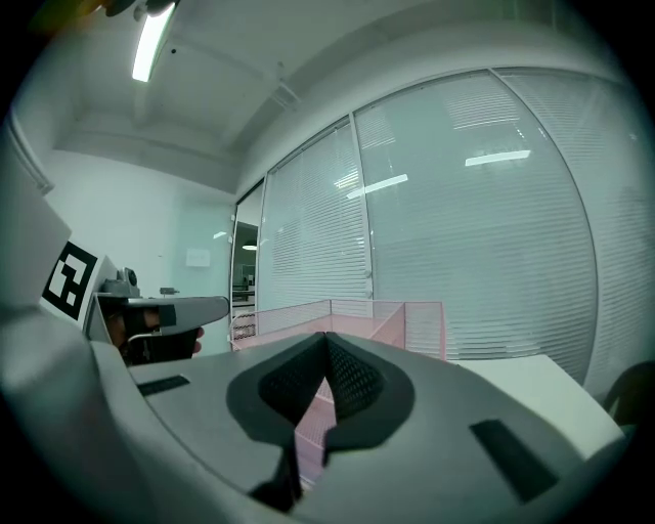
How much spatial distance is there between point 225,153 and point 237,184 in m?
0.705

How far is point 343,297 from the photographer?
2.655 ft

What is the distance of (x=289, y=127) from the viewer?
1.412 metres

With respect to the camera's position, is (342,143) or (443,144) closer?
(443,144)

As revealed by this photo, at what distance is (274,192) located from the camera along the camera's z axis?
1391mm

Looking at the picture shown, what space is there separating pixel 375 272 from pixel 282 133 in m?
1.849

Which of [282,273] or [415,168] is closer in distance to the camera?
[415,168]

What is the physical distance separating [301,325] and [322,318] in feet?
0.281

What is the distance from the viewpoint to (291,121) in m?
1.408

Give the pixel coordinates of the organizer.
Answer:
(399,317)

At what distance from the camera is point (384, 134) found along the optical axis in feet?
2.412

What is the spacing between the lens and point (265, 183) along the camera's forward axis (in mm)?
1500

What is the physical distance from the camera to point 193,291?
4.897 feet

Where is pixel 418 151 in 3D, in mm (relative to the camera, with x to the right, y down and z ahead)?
(452, -534, 616)

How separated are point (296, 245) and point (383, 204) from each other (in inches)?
25.76

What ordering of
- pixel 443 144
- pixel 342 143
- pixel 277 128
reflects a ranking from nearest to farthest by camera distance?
pixel 443 144 → pixel 342 143 → pixel 277 128

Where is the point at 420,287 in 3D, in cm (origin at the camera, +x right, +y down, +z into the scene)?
(38.3, 11.8, 57.9)

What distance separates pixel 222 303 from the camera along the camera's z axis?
0.142 meters
